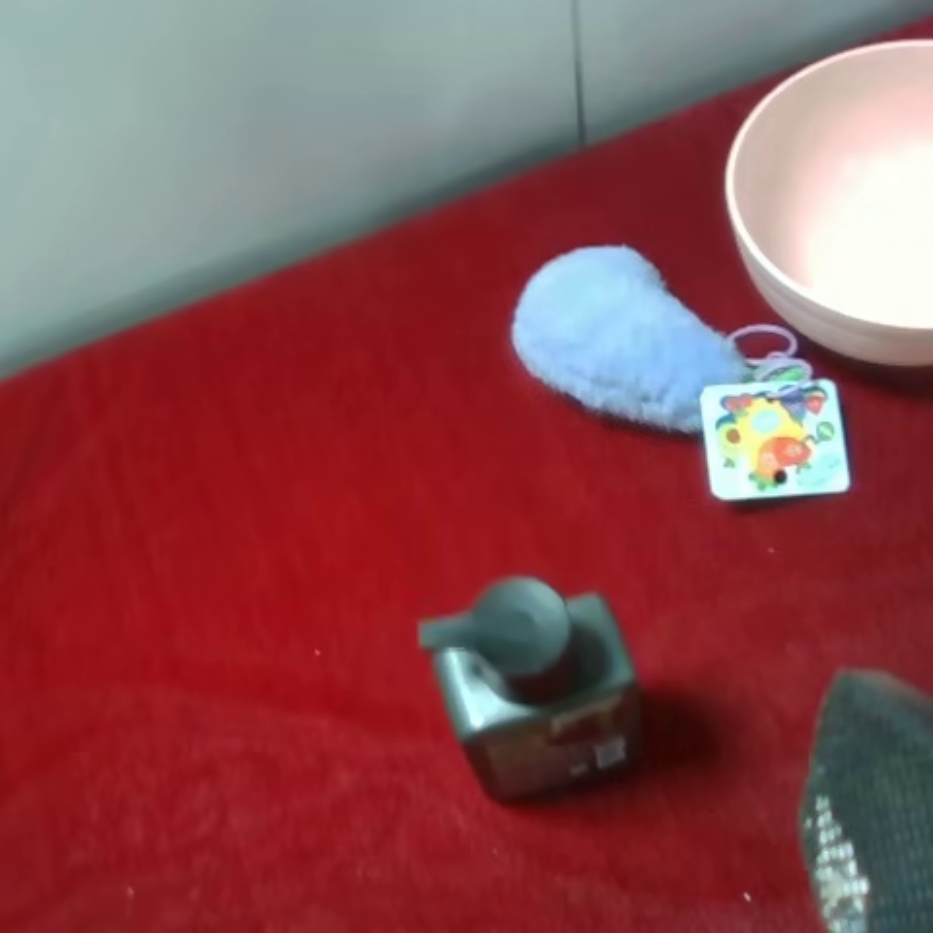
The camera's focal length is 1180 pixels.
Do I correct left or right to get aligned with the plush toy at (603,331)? Right.
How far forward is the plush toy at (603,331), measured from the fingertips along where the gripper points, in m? 0.377 meters.
